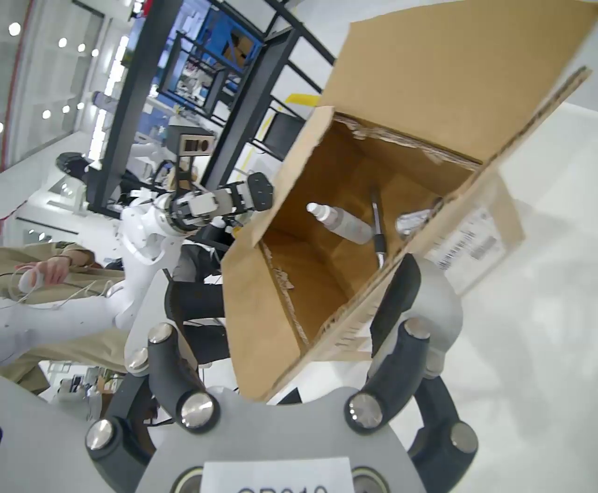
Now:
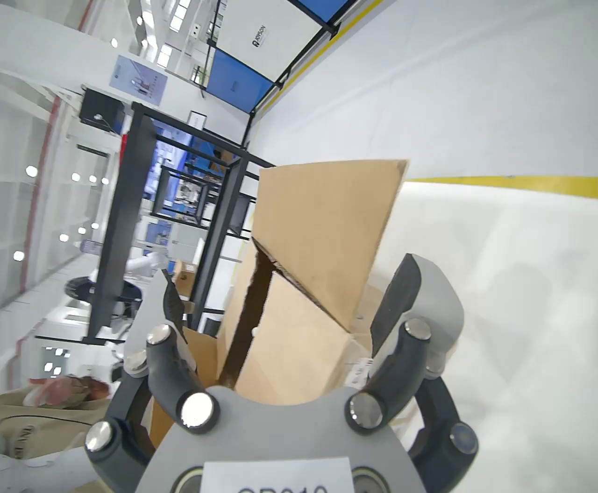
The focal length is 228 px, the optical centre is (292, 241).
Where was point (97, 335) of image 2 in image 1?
[105, 204]
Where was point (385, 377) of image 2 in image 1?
on the gripper
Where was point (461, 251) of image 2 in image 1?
[526, 165]
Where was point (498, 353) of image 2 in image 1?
[535, 249]
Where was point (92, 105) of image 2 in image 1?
out of view
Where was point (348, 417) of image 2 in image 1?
on the gripper
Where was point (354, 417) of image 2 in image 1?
on the gripper
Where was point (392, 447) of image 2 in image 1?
on the gripper
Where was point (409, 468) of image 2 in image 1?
on the gripper
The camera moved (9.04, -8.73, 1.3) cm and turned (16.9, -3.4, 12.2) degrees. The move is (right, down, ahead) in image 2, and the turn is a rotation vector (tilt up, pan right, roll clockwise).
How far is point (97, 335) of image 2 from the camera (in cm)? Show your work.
Same point in image 1: (105, 204)
Lens distortion: too large to triangulate
Depth ≈ 70.1 cm
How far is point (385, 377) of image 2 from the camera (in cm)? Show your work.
Same point in image 1: it moves with the camera, so can't triangulate
Depth ≈ 6.3 cm
